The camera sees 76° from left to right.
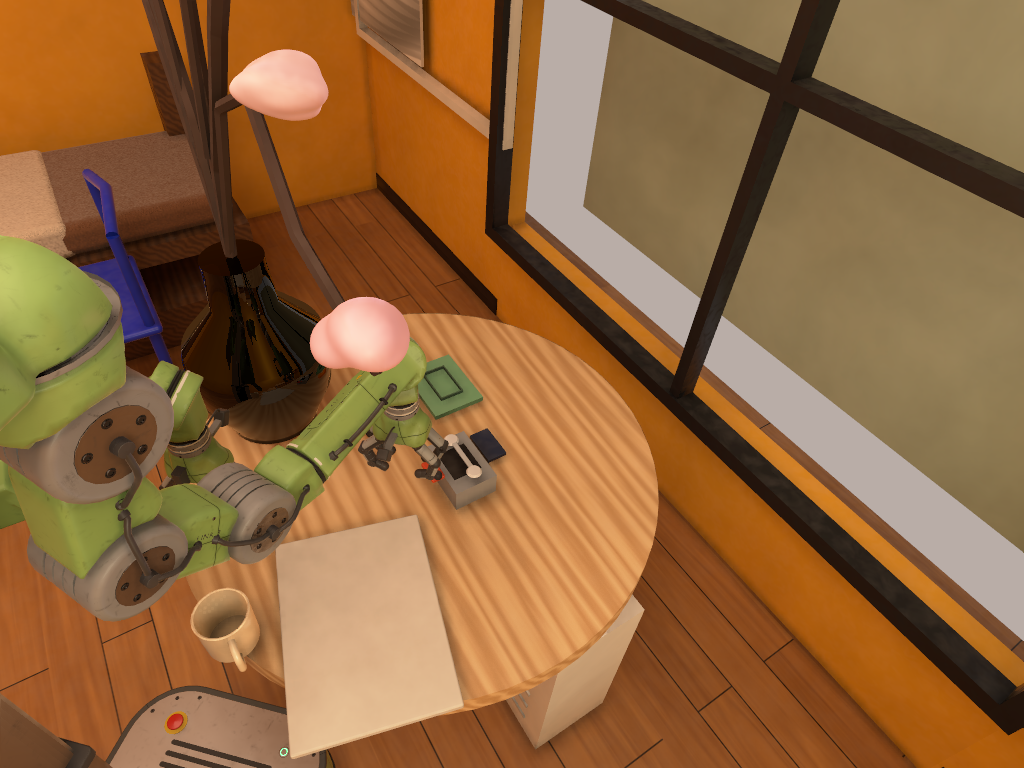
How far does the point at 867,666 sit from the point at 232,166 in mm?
3186

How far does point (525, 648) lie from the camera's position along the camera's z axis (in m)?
1.101

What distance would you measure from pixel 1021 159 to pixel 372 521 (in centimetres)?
150.9

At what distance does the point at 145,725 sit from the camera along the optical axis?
144.8cm

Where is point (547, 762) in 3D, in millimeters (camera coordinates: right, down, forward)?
(90, 962, 1675)

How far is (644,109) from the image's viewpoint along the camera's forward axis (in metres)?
2.210

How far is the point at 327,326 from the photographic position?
588 mm

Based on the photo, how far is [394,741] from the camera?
1.686m

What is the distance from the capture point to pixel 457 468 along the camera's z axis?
1.284m

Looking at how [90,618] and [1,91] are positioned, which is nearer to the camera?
[90,618]

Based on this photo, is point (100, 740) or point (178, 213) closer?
point (100, 740)

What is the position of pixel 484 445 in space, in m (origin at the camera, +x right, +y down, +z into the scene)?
(-0.058, 0.129, 1.386)

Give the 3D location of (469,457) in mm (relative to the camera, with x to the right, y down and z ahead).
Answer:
(-84, 146, 1305)

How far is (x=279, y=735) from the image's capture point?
1452 mm

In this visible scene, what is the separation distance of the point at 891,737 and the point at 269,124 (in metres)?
3.323

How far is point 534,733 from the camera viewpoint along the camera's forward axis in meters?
1.648

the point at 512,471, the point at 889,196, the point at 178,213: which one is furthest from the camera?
the point at 178,213

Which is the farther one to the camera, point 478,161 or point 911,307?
point 478,161

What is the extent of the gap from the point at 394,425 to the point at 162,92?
2.250 m

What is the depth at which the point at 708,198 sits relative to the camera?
2108 mm

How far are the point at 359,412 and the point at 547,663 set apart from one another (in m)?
0.533

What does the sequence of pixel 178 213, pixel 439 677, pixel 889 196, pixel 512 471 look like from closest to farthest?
1. pixel 439 677
2. pixel 512 471
3. pixel 889 196
4. pixel 178 213

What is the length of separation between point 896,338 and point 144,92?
115.33 inches
